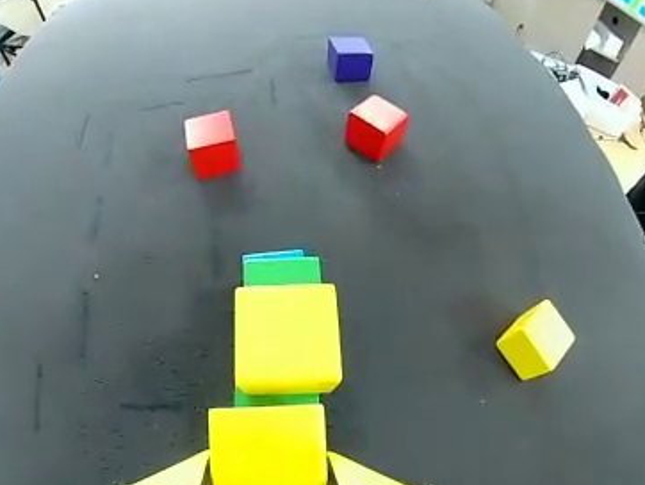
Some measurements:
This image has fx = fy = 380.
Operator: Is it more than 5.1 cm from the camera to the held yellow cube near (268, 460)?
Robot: Yes
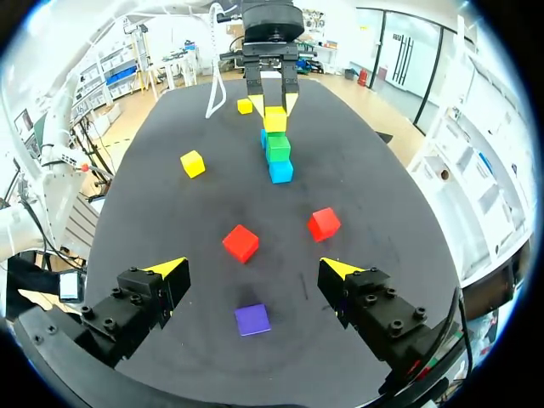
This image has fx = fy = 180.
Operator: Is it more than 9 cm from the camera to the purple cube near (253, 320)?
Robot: Yes
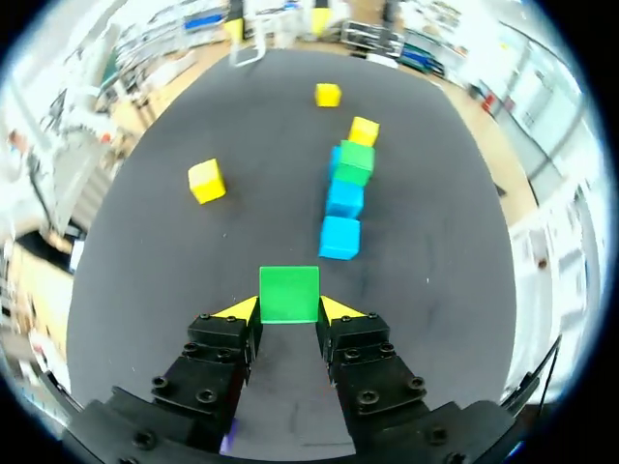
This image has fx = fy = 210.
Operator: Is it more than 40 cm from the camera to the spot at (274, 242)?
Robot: No
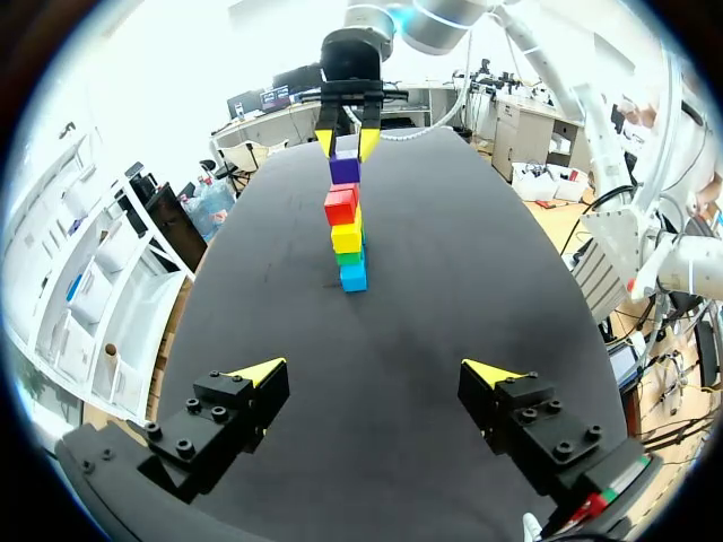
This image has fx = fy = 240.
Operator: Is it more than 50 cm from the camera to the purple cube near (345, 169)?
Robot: No
